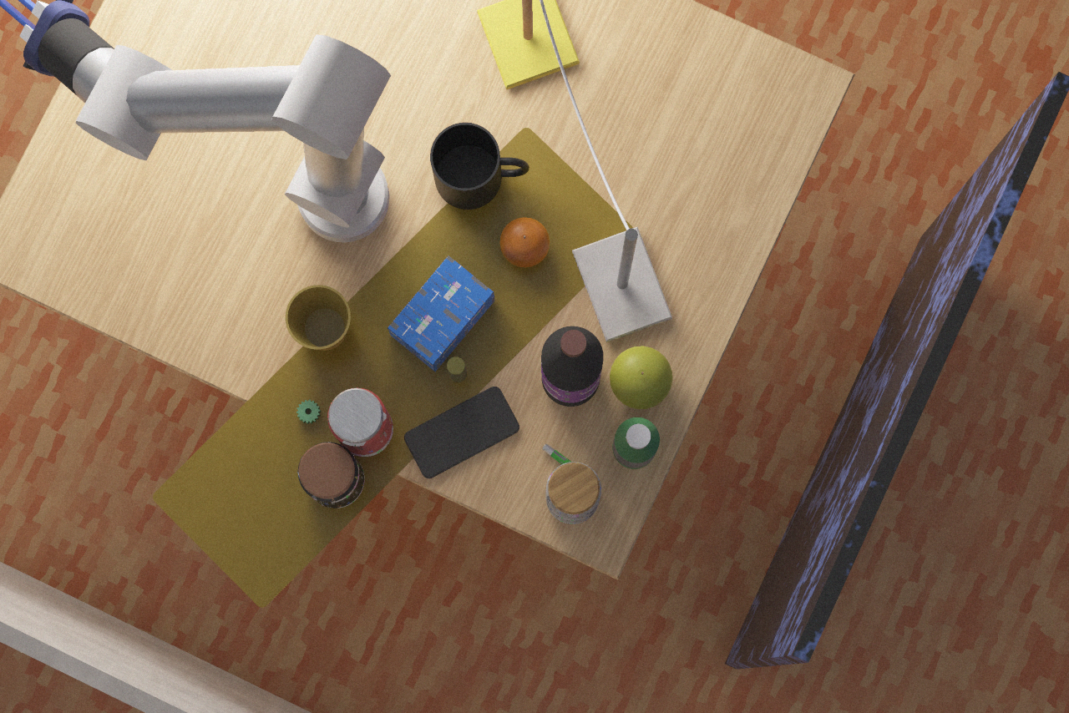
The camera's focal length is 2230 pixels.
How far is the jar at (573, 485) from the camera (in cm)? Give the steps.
Actual span: about 7.8 cm
Edge pixels: (573, 462), (573, 523)
Span in the image = 523 - 462 = 61 px
Distance from the camera = focal length * actual span / span in the image = 2230 * 7.8 / 61 = 285.1 cm
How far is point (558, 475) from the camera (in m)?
2.739
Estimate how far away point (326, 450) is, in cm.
276.0
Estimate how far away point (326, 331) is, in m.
2.910
